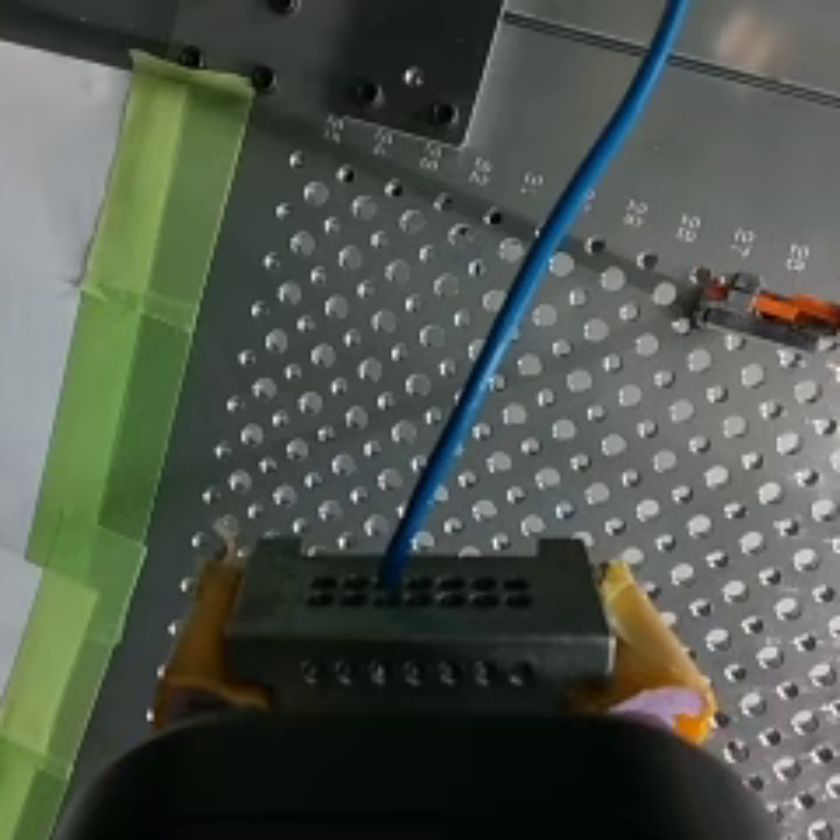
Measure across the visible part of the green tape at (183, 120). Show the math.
Actual span ≈ 4.9 cm
Edge pixels: (51, 446), (160, 472)
Span in the image = √((160 − 51)² + (472 − 446)²) = 112 px
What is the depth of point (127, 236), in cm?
42.8
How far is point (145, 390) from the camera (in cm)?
43.5
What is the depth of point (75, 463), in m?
0.445
